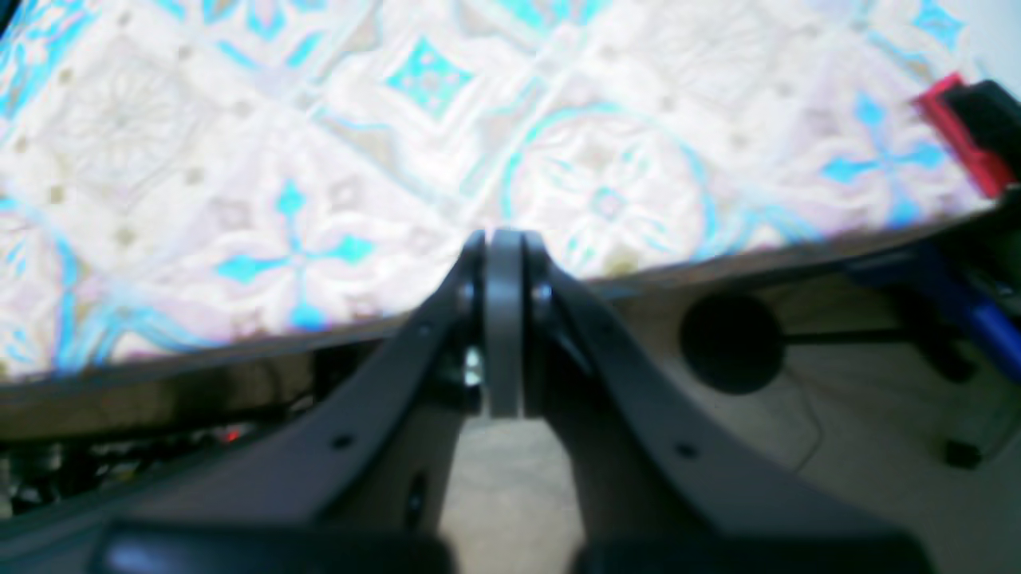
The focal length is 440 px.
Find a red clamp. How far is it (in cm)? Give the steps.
Position in the image: (958, 127)
Edges: (933, 85), (1006, 187)
Span in pixels = √((1006 − 933)² + (187 − 85)²) = 125 px
Actual span ≈ 5.9 cm
Depth = focal length × actual span ÷ span in pixels = 440 × 5.9 ÷ 125 = 20.8 cm
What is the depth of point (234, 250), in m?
0.17
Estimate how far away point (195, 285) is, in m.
0.17
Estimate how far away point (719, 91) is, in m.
0.20
